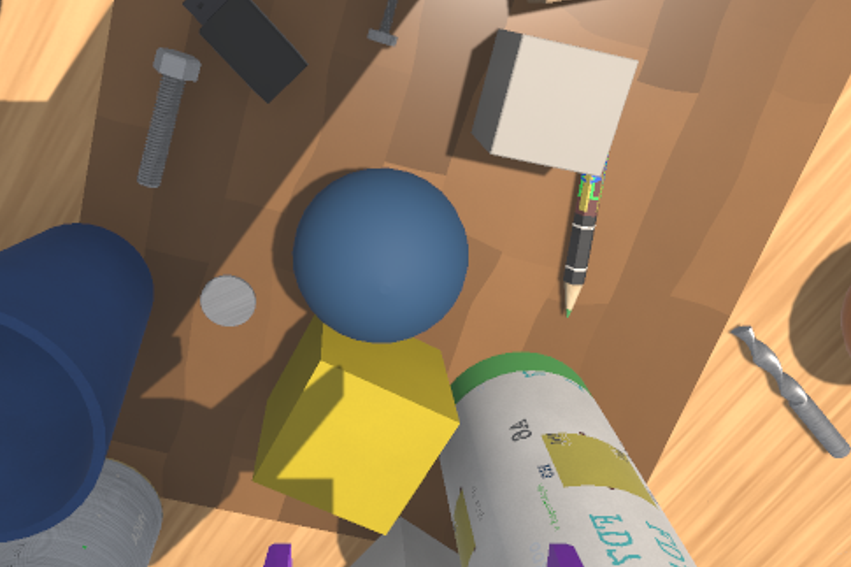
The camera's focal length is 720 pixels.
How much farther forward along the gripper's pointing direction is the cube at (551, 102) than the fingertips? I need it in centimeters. about 12.8 centimetres
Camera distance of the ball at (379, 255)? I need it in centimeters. about 20.4 centimetres
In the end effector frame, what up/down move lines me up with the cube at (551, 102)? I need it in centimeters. up: 4.9 centimetres
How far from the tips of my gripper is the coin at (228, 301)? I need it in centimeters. about 17.2 centimetres
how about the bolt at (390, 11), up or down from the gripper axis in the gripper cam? up
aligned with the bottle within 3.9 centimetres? nope
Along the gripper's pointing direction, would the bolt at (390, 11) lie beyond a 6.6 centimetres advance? yep
